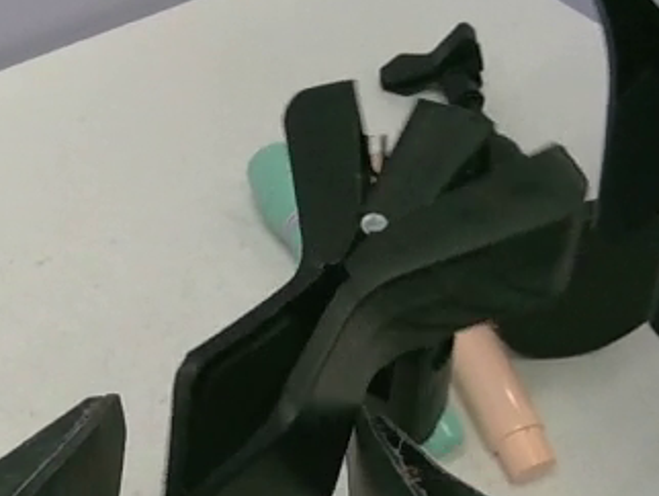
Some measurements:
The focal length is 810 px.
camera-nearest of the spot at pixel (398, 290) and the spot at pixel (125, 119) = spot at pixel (398, 290)
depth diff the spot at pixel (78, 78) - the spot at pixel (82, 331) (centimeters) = 16.4
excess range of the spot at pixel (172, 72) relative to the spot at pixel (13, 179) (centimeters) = 9.7
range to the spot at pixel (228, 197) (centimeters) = 56.7
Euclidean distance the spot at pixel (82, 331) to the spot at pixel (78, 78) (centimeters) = 25.3
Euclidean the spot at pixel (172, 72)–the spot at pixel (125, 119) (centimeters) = 6.8
